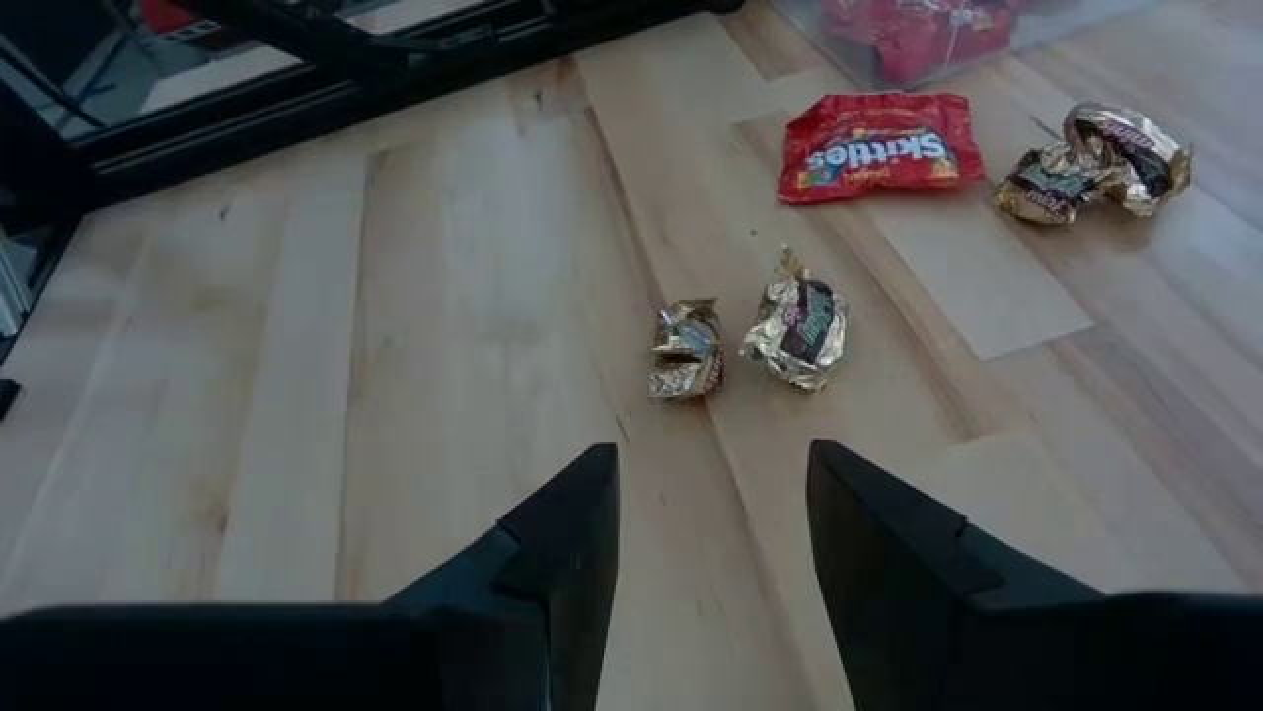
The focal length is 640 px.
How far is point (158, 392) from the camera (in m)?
0.293
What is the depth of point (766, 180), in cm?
29.7
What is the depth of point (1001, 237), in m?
0.247
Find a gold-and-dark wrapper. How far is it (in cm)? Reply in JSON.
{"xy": [796, 336], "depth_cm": 21.7}
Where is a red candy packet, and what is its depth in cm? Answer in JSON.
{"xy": [871, 141], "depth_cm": 28.1}
